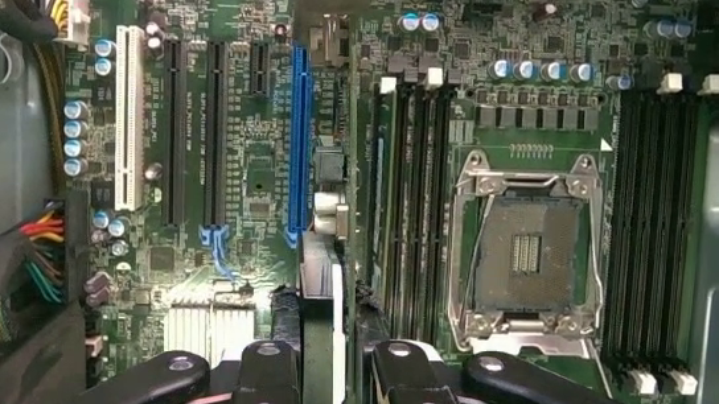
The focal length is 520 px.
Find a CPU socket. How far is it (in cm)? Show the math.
Pixel: (526, 288)
Opposite edges: (523, 348), (529, 172)
Span in pixels = sqrt((529 - 523)^2 + (348 - 172)^2) = 176 px
Actual span: about 8.7 cm
Distance from the camera = focal length * actual span / span in pixels = 520 * 8.7 / 176 = 25.7 cm
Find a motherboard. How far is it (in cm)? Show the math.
Pixel: (521, 107)
Opposite edges: (69, 184), (702, 184)
Span in pixels = 702 - 69 = 633 px
Actual span: about 31.7 cm
Distance from the camera = focal length * actual span / span in pixels = 520 * 31.7 / 633 = 26.0 cm
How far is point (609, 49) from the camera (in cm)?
25.6
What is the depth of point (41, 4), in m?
0.240
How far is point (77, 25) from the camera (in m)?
0.235
